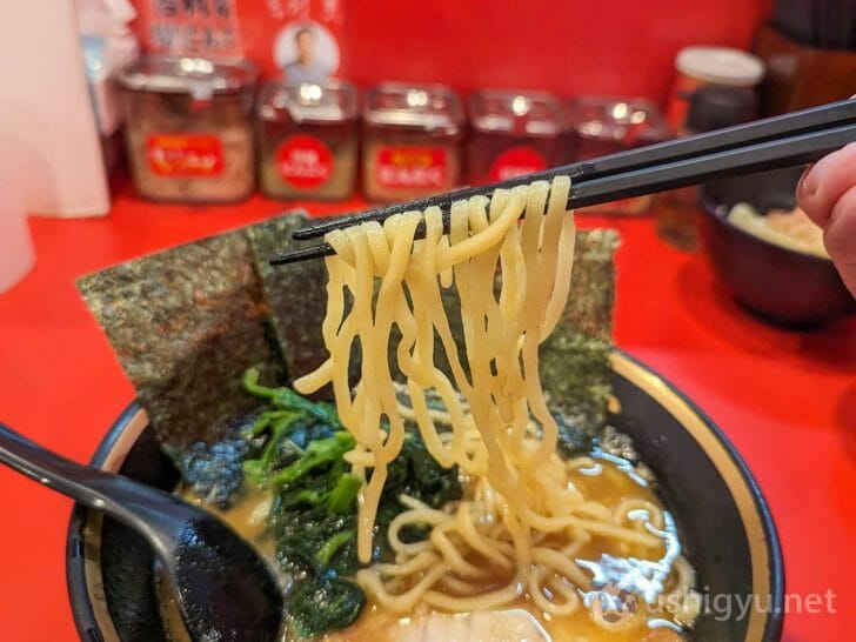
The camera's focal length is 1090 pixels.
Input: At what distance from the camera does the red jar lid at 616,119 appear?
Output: 0.814 m
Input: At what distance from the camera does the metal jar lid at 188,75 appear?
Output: 0.773 m
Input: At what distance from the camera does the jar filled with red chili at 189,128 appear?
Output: 0.768 m
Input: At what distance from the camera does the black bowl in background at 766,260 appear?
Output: 0.700 m
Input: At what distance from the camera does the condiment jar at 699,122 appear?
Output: 0.781 m
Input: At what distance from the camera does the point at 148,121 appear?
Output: 0.766 m
